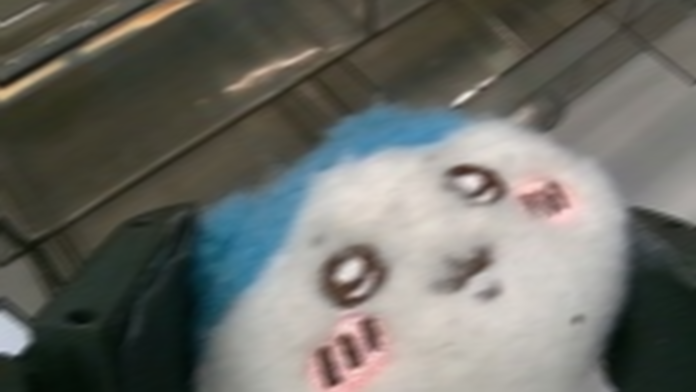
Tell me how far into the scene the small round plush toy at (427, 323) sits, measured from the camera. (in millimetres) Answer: approx. 79 mm
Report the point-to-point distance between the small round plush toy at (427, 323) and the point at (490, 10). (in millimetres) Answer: approx. 172 mm
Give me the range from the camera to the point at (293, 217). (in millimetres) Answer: approx. 89 mm
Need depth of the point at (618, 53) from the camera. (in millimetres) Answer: approx. 206 mm
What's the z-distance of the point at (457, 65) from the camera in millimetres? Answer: approx. 215 mm
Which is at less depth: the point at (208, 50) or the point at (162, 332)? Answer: the point at (162, 332)
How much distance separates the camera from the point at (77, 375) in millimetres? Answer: approx. 69 mm
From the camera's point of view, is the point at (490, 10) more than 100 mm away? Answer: yes
